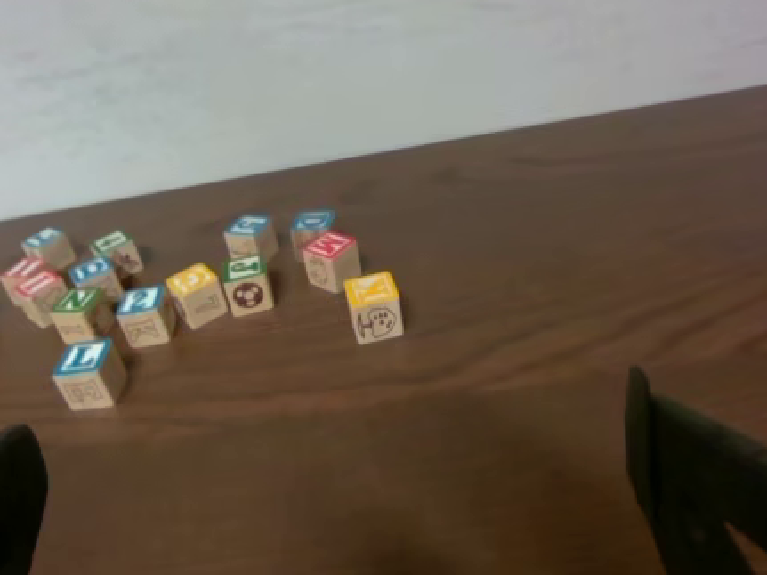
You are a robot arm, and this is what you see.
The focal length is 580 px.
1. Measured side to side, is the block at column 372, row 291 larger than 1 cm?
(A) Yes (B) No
A
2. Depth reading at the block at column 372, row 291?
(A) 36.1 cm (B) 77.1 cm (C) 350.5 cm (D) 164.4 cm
A
